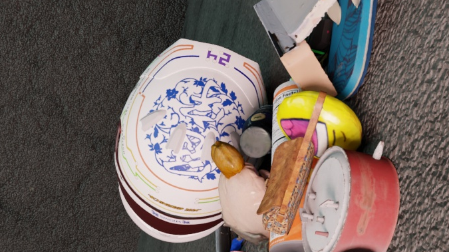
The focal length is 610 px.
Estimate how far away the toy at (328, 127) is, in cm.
62.4
